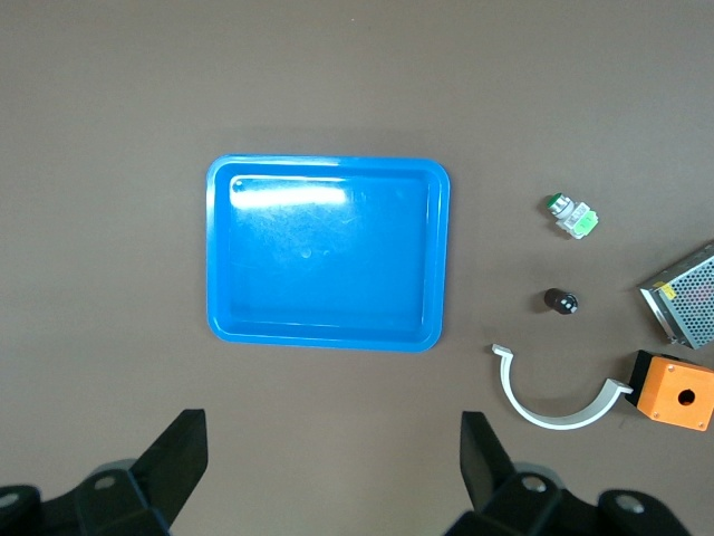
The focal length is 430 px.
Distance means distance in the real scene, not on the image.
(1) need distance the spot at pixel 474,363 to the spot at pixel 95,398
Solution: The distance is about 584 mm.
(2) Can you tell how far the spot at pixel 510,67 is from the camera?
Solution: 573 mm or so.
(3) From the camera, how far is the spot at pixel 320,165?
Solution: The camera is 583 mm from the spot at pixel 320,165.
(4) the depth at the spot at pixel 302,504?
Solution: About 667 mm from the camera.
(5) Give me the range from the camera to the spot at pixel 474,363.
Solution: Close to 625 mm.
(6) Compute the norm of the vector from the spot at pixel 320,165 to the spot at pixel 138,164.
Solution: My estimate is 269 mm.
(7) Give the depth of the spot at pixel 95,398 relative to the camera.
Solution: 668 mm from the camera.
